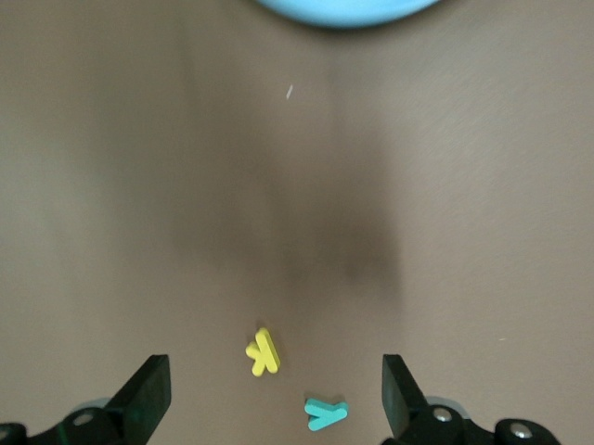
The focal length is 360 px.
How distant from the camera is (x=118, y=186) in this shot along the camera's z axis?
278 mm

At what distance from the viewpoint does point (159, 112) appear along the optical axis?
10.16 inches

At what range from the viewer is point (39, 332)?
330 millimetres

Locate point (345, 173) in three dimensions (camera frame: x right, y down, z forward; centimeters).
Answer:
(3.0, -3.5, 24.0)

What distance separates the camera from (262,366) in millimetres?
276

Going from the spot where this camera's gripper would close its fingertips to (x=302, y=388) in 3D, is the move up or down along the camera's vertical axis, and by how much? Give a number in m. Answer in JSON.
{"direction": "down", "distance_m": 0.066}

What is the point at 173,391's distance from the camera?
31.0cm

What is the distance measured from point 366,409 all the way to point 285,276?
4.74 inches

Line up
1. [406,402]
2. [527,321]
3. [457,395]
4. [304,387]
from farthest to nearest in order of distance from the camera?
[304,387] > [457,395] > [527,321] > [406,402]

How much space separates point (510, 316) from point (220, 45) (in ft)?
0.87

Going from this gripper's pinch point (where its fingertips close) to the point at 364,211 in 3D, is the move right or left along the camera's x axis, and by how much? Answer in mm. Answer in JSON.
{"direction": "right", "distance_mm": 54}

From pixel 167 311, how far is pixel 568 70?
1.042ft

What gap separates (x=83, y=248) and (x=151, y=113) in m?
0.13

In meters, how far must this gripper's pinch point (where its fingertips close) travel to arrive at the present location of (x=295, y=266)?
0.10

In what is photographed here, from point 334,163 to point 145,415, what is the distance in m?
0.17

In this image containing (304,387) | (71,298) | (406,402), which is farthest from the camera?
(71,298)

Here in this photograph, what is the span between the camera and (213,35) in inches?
9.38

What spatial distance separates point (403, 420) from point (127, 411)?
8.9cm

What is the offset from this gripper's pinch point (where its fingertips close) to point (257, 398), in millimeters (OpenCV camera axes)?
(-24, 78, 129)

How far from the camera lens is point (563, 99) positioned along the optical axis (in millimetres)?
204

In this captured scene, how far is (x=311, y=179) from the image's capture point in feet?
0.81

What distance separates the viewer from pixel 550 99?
20.6 centimetres

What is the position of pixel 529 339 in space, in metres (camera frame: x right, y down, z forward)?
(0.152, 0.075, 0.237)

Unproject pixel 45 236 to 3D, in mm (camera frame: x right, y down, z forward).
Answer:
(-216, 9, 304)

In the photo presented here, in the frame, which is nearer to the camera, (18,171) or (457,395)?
(457,395)

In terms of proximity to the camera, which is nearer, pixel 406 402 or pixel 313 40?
pixel 406 402

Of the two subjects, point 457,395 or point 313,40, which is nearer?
point 313,40
